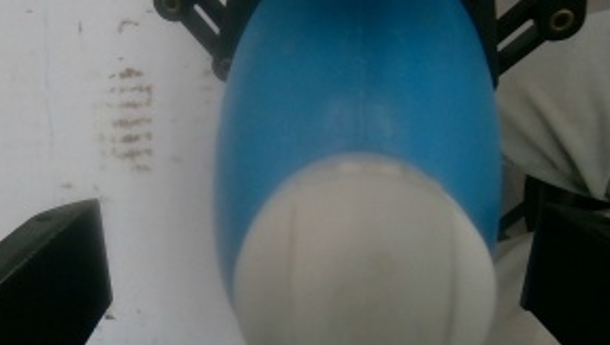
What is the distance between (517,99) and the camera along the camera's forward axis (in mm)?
442

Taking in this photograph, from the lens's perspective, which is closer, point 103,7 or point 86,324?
point 86,324

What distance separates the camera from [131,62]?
31.8cm

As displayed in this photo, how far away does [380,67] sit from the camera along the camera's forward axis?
6.2 centimetres

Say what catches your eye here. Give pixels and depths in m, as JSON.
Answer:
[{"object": "cap", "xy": [361, 290], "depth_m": 0.049}]

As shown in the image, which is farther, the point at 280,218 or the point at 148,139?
the point at 148,139

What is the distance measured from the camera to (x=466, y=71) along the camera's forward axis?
67 millimetres

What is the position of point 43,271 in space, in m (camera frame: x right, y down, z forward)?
(-0.051, 0.019, 0.086)

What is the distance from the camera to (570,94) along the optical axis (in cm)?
43.4

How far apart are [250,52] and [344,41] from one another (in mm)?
15

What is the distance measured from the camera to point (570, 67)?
433 millimetres

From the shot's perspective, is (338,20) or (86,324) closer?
(338,20)

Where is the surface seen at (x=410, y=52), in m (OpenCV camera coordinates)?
(0.014, -0.016, 0.063)

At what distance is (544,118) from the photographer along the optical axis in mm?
443

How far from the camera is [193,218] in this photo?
0.325 metres

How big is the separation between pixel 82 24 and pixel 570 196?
1.672 ft

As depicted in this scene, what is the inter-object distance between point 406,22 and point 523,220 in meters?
0.590

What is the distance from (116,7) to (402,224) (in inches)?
12.75
